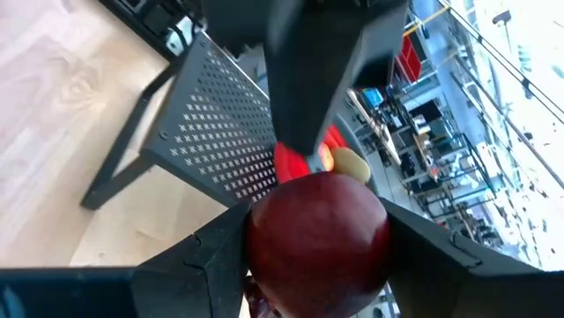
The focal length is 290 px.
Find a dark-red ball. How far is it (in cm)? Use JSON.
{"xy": [318, 230], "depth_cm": 7.5}
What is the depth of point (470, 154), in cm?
471.1
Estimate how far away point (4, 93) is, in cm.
28.1
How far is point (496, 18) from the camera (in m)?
4.31
